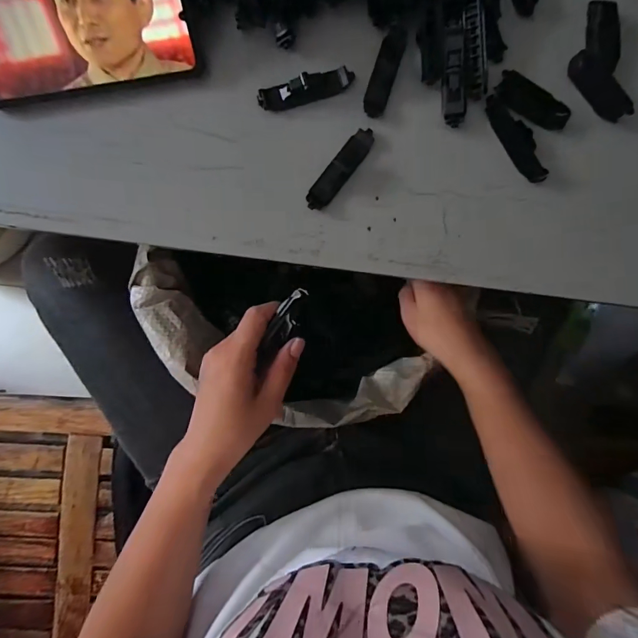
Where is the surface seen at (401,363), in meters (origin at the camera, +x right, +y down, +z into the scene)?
(0.090, 0.046, 0.442)

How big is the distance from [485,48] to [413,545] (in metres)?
0.415

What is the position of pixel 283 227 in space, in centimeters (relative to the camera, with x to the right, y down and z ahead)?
(-2.9, -7.7, 32.6)

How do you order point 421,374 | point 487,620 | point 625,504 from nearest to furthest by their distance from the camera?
point 487,620
point 421,374
point 625,504

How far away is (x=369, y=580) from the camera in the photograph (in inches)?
10.65

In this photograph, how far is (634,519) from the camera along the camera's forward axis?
537 mm

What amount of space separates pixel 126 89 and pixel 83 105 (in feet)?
0.115

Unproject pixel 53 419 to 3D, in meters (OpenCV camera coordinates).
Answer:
(-0.368, 0.137, 0.569)

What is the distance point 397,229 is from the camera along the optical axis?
0.334m

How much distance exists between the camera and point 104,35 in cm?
28.2

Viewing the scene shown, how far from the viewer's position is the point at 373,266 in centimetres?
32.9

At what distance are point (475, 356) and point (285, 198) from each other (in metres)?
0.213

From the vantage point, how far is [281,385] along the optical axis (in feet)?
1.025

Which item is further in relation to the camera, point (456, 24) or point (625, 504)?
point (625, 504)

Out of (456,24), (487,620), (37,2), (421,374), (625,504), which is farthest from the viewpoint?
(625,504)

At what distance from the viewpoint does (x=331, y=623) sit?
0.785 ft

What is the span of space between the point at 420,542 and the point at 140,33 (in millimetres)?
461

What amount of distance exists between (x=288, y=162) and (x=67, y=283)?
0.255 meters

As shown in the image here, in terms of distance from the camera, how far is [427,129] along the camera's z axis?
12.85 inches

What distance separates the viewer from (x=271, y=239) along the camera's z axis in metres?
0.324

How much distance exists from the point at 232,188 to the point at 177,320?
6.09 inches

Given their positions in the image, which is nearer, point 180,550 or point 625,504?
point 180,550
